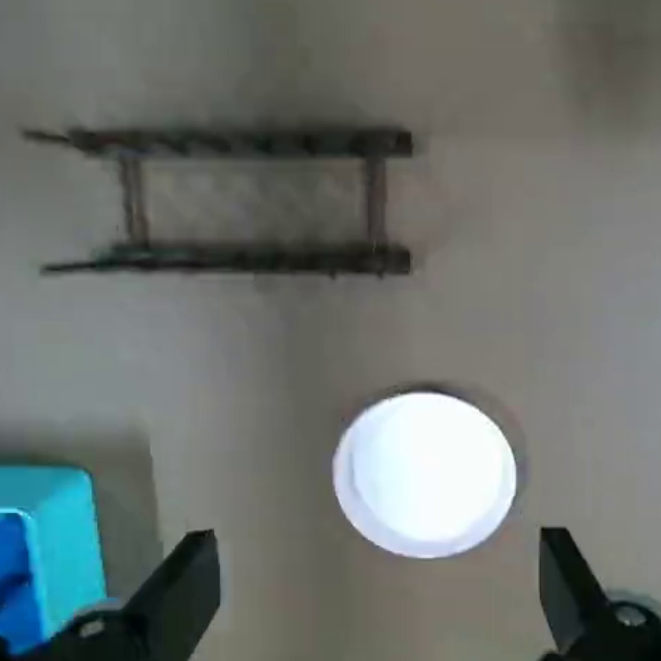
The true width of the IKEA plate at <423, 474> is 19.2 cm.
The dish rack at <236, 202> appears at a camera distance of 52.5 cm.
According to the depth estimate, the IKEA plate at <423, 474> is 57.9 cm from the camera.
